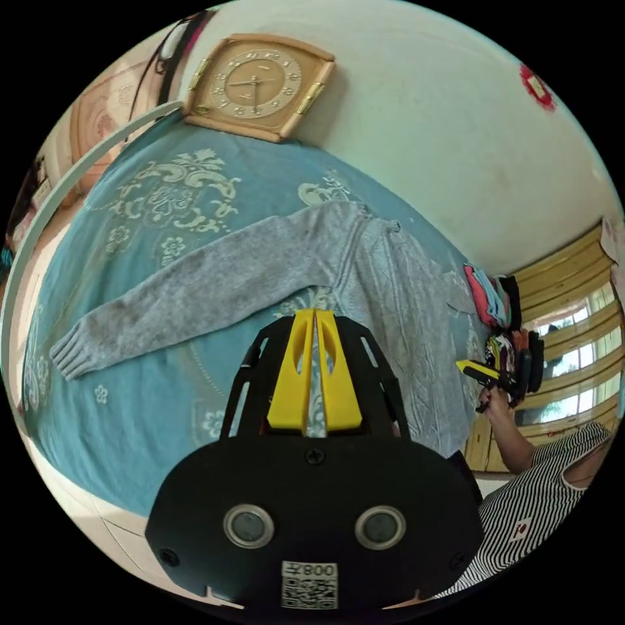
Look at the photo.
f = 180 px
Give me the depth of the spot at pixel 325,284. -> 484 mm.
Is the spot at pixel 300,202 set back farther from the camera than the spot at pixel 202,274? True or false? -> True.
I'd like to know which is nearer the camera: the spot at pixel 319,423 or the spot at pixel 393,292. -> The spot at pixel 319,423.
Looking at this photo, what's the depth of the spot at pixel 227,221? -> 415 mm.
How far are the spot at pixel 202,274 and the spot at pixel 325,284 from each other? -> 307 mm.
